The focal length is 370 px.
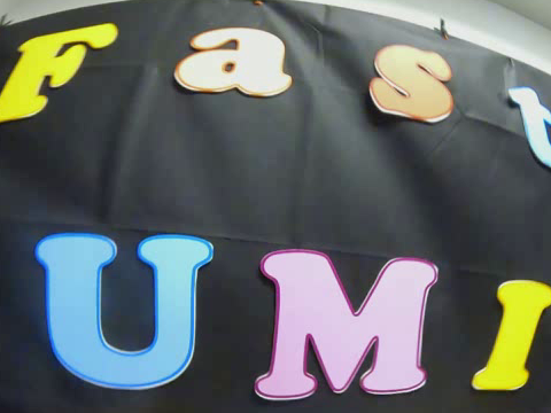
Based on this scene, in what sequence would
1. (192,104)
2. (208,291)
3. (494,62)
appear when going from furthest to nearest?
(494,62)
(192,104)
(208,291)

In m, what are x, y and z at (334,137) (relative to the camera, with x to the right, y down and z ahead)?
(0.117, -0.168, 0.759)

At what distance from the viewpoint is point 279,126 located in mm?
743

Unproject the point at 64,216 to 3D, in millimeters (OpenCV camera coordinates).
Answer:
(-395, -4, 623)

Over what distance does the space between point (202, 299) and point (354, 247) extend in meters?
0.304

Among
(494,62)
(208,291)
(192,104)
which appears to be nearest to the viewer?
(208,291)

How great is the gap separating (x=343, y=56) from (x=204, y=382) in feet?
2.833

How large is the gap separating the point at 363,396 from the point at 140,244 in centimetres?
53.8

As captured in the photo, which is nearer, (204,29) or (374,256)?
(374,256)

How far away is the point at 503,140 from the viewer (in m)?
0.836

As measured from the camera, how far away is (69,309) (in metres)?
0.583

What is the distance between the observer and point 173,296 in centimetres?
61.3

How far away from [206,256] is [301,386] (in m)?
0.323

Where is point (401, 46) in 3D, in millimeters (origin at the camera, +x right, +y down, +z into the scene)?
(312, -516, 881)

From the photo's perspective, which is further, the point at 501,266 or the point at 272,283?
the point at 501,266

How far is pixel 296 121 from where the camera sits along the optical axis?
0.755 meters

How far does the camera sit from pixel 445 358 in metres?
0.668

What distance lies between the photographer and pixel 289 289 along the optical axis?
0.648 m

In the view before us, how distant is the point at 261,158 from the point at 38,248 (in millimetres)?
468

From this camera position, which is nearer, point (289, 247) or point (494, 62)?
point (289, 247)

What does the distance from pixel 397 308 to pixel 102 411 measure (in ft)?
2.076

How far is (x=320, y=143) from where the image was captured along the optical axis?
2.455ft

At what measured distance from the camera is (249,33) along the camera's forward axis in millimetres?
816
